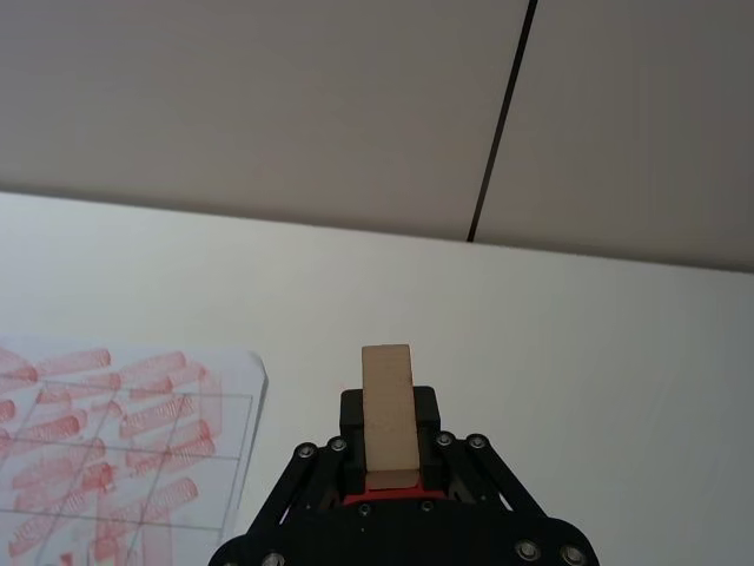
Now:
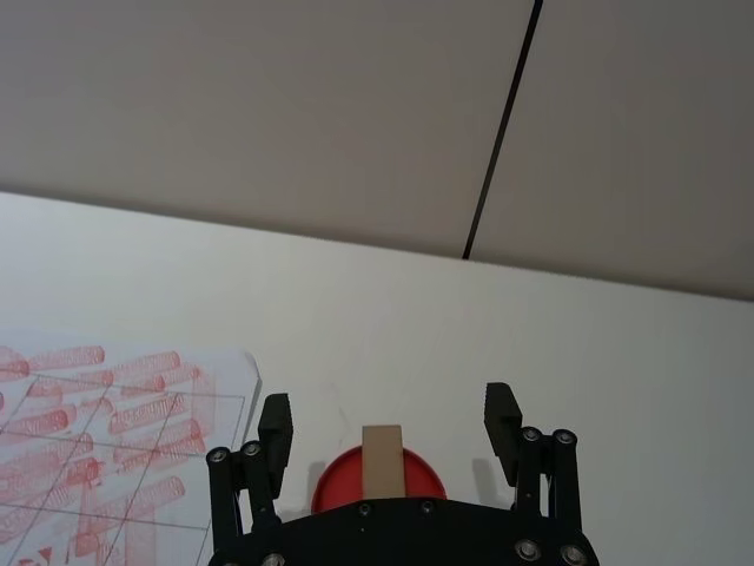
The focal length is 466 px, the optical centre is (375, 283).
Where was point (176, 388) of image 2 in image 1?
[183, 389]
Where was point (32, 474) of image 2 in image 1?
[48, 481]
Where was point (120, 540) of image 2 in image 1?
[138, 543]
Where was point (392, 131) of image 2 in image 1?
[390, 115]
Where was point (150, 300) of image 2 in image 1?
[152, 299]
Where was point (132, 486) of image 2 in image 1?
[146, 489]
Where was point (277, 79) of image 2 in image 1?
[267, 66]
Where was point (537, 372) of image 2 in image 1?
[545, 358]
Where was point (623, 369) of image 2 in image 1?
[633, 353]
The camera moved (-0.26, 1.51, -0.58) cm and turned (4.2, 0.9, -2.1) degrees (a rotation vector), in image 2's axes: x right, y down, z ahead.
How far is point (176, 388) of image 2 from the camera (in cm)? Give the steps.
Same point in image 1: (183, 389)
Lens distortion: small
With the camera's turn undone = (183, 389) rotated by (-4.2, -0.9, 2.1) degrees = (166, 419)
Disparity in y = 419 − 388 = 31 px
Pixels from centre = 419 − 283 = 136 px
Depth = (focal length × move down − pixels from centre × move ahead) / disparity = (466 × 1.51 − 136 × (-0.58)) / 31 = (703.66 − (-78.88)) / 31 = 782.54 / 31 = 25.2 cm
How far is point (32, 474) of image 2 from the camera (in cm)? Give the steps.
Same point in image 1: (48, 481)
Lens distortion: small
With the camera's turn undone = (48, 481) rotated by (-4.2, -0.9, 2.1) degrees = (17, 512)
Disparity in y = 512 − 474 = 38 px
Pixels from centre = 512 − 283 = 229 px
Depth = (focal length × move down − pixels from centre × move ahead) / disparity = (466 × 1.51 − 229 × (-0.58)) / 38 = (703.66 − (-132.82)) / 38 = 836.48 / 38 = 22.0 cm
